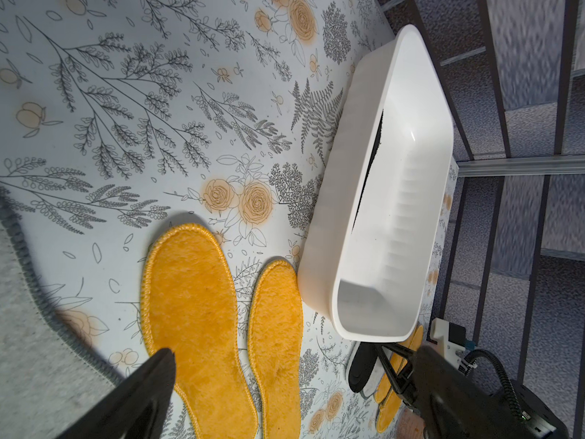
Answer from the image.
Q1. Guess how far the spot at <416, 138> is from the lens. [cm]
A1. 44.6 cm

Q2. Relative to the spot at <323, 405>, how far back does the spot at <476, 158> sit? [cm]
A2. 37.1 cm

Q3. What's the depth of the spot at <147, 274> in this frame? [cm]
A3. 18.1 cm

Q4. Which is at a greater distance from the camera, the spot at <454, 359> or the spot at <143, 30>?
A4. the spot at <454, 359>

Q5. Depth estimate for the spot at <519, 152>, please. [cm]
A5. 65.3 cm

